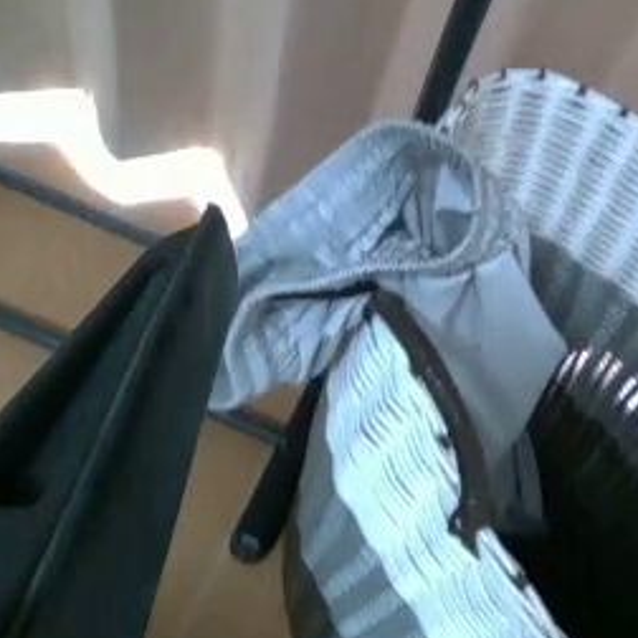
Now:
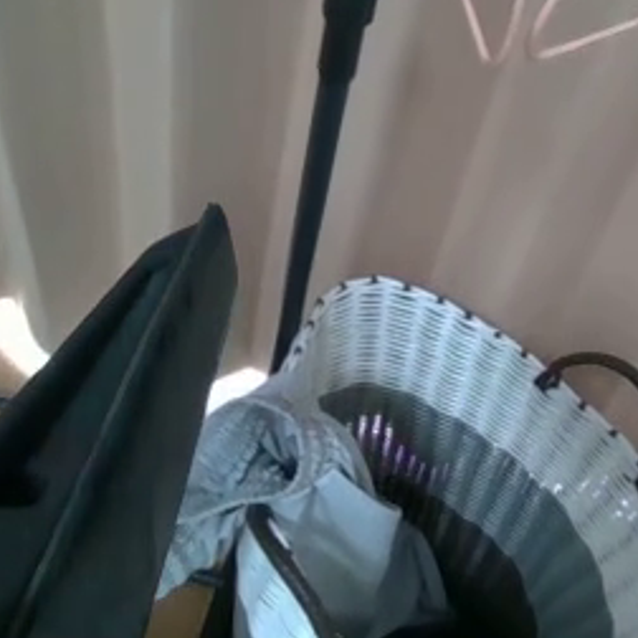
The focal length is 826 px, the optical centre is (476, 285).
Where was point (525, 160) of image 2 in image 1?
out of view
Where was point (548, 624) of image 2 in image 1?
out of view
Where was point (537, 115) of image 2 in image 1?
out of view
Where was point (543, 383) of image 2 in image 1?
out of view
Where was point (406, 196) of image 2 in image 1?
out of view
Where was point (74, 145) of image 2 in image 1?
out of view
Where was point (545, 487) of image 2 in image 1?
out of view
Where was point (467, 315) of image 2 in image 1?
out of view
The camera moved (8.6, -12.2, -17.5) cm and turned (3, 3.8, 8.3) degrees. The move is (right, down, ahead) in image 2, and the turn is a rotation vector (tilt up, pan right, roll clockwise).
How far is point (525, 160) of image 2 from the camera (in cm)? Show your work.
Match in image 1: out of view, so can't triangulate
Depth by eye ≈ 82.7 cm
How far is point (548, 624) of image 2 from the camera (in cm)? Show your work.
Match in image 1: out of view, so can't triangulate
Depth by eye ≈ 89.2 cm
